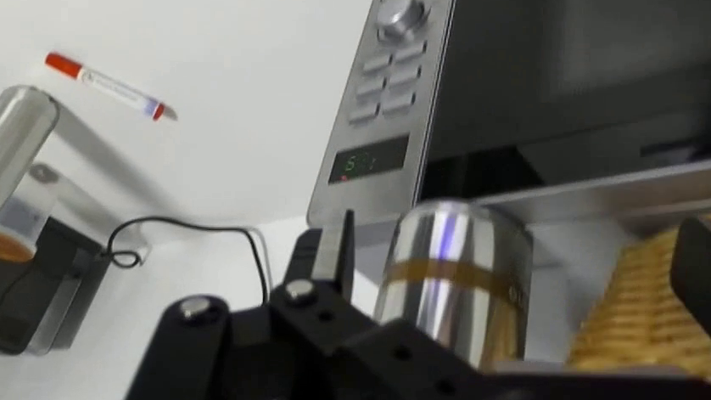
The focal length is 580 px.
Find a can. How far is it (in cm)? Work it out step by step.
Location: (455, 271)
Edge pixels: (386, 265), (528, 298)
Span in pixels = √((528 − 386)² + (298 − 265)²) = 146 px
True span ≈ 6.8 cm
Depth = focal length × true span / span in pixels = 580 × 6.8 / 146 = 27.0 cm
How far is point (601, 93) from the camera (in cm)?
27.9
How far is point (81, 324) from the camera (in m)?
1.135
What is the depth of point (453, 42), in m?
0.366
